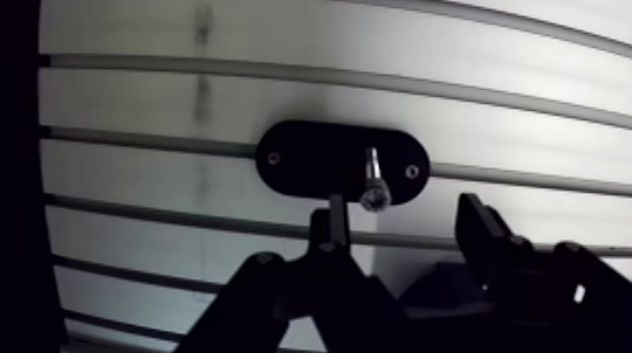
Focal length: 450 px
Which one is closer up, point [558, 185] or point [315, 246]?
point [315, 246]
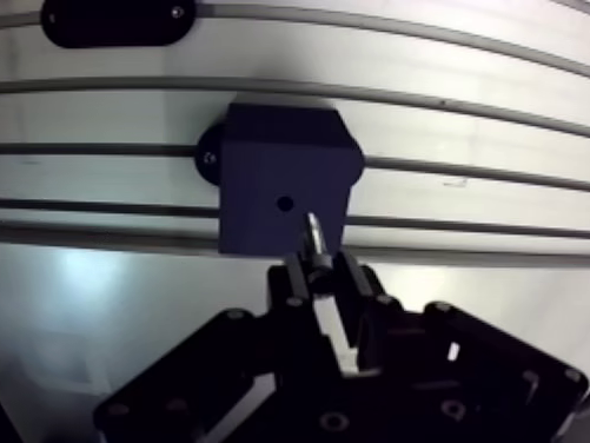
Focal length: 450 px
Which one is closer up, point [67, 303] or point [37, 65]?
point [37, 65]
